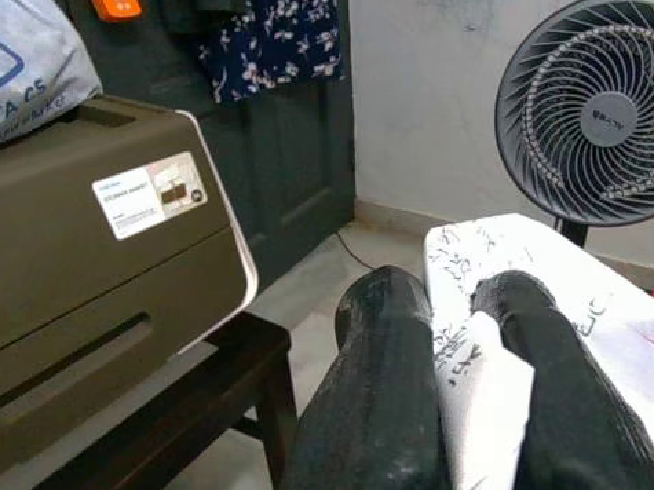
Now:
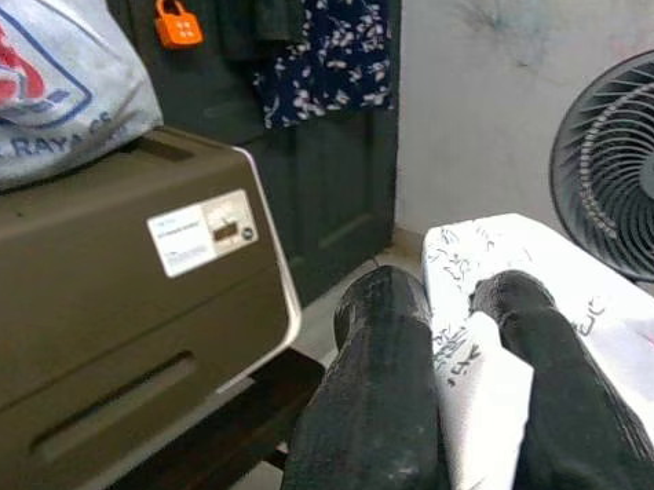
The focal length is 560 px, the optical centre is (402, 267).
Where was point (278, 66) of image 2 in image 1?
[224, 39]
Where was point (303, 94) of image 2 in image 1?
[251, 66]
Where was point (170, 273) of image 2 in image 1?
[118, 236]
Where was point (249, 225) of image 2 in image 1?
[198, 186]
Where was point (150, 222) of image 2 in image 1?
[95, 185]
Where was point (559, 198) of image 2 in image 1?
[506, 151]
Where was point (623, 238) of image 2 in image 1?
[568, 186]
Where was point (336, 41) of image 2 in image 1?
[281, 11]
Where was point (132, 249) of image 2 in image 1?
[78, 213]
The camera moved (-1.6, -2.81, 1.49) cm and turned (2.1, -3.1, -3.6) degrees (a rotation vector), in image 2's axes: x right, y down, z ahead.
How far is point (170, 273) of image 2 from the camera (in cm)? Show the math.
Same point in image 1: (118, 236)
Lens distortion: small
With the camera's turn undone = (118, 236) rotated by (-2.1, 3.1, 3.6) degrees = (157, 241)
Shift in y = 241 - 273 = -32 px
Pixels from centre = 241 - 267 = -26 px
Depth = (focal length * move down - pixels from centre * move ahead) / shift = (560 * (-2.81) - (-26) * 1.49) / (-32) = (-1573.6 - (-38.74)) / (-32) = -1534.86 / (-32) = 48.0 cm
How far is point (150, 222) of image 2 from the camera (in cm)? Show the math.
Same point in image 1: (95, 185)
Lens distortion: small
With the camera's turn undone = (95, 185) rotated by (-2.1, 3.1, 3.6) degrees = (140, 190)
Shift in y = 190 - 222 = -32 px
Pixels from centre = 190 - 267 = -77 px
Depth = (focal length * move down - pixels from centre * move ahead) / shift = (560 * (-2.81) - (-77) * 1.49) / (-32) = (-1573.6 - (-114.73)) / (-32) = -1458.87 / (-32) = 45.6 cm
